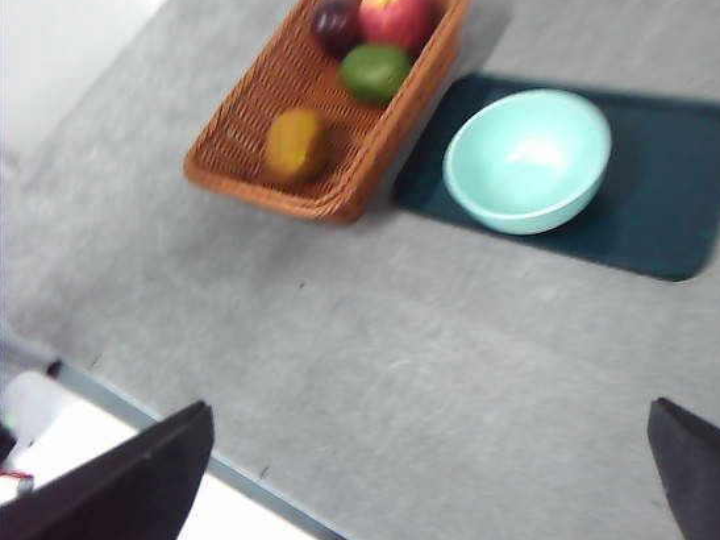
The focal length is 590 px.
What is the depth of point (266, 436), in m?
0.458
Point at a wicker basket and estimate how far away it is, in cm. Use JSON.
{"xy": [292, 74], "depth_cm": 61.4}
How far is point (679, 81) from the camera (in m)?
0.503
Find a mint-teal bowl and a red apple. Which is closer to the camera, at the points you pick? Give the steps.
Mint-teal bowl: pixel (527, 160), depth ≈ 49.1 cm
Red apple: pixel (398, 8), depth ≈ 54.4 cm
Compare the depths: 49.1 < 54.4
Answer: mint-teal bowl
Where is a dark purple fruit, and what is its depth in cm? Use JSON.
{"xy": [336, 33], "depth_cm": 58.5}
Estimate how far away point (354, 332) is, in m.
0.479
